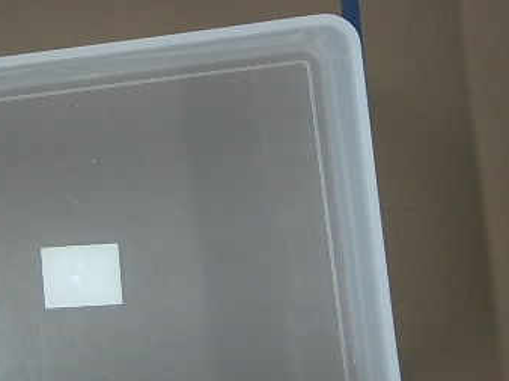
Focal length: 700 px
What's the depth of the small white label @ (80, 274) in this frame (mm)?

394

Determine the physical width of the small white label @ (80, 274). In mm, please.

44

